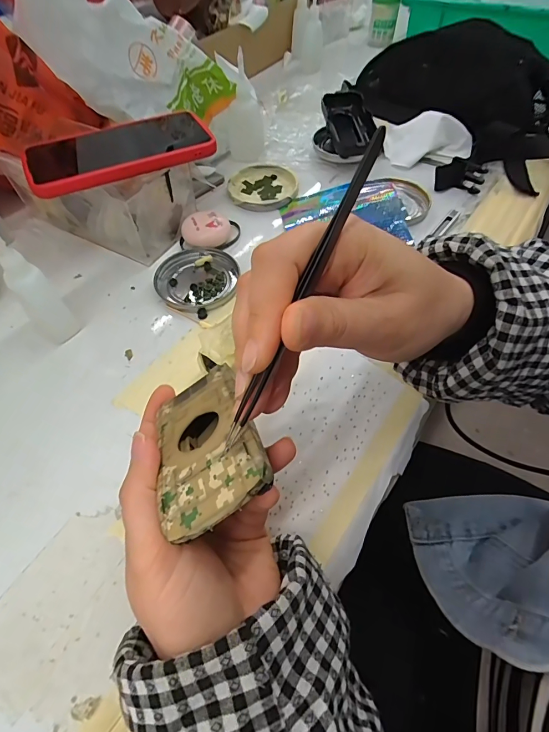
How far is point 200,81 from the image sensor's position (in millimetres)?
433

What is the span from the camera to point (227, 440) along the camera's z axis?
167 mm

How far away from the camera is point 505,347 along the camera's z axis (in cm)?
20.2

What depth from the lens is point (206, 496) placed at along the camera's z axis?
0.503 ft

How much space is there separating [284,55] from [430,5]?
25.0 cm

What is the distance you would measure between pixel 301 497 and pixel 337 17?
36.47 inches

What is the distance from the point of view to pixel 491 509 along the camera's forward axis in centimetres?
40.2

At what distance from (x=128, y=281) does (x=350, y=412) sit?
9.67 inches

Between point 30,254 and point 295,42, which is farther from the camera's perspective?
point 295,42

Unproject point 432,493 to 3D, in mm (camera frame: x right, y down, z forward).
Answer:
(174, 140, 426)

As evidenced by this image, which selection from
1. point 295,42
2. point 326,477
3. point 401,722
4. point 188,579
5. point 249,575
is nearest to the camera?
point 188,579

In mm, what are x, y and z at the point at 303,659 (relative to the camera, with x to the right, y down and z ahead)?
(12, 120, 159)

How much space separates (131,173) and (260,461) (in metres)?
0.31

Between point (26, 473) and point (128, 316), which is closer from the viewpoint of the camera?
point (26, 473)

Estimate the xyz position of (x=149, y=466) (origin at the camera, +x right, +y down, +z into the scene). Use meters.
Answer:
(-0.057, 0.046, 0.177)

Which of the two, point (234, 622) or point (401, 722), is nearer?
point (234, 622)

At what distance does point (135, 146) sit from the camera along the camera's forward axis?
1.541 ft

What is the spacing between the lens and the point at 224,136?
0.48 m

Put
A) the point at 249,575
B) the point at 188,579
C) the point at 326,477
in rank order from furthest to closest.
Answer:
1. the point at 326,477
2. the point at 249,575
3. the point at 188,579

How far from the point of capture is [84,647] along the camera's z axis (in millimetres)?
214

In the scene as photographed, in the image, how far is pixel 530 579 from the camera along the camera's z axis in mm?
257

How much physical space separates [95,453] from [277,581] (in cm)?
16.1

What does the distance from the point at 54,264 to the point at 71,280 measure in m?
0.03
